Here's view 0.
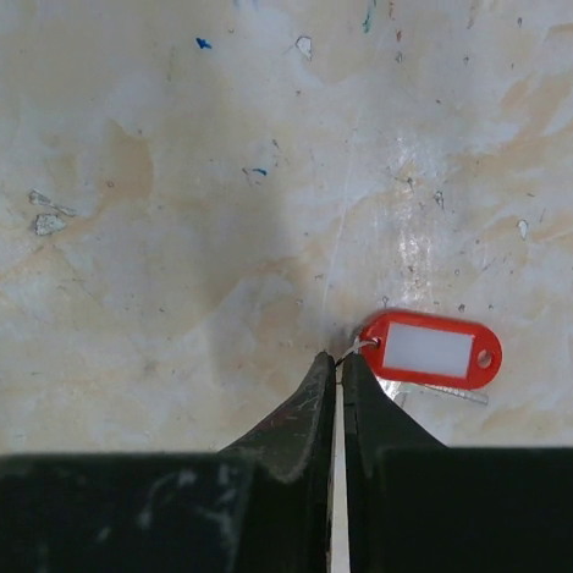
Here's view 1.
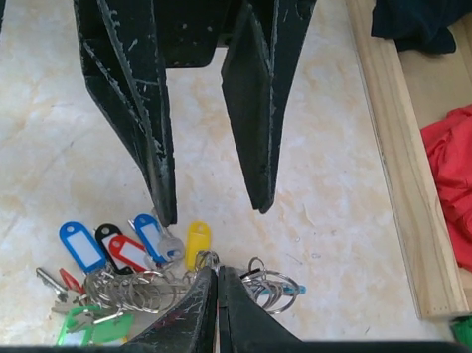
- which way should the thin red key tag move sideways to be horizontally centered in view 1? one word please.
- right
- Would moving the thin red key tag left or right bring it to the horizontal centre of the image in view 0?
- left
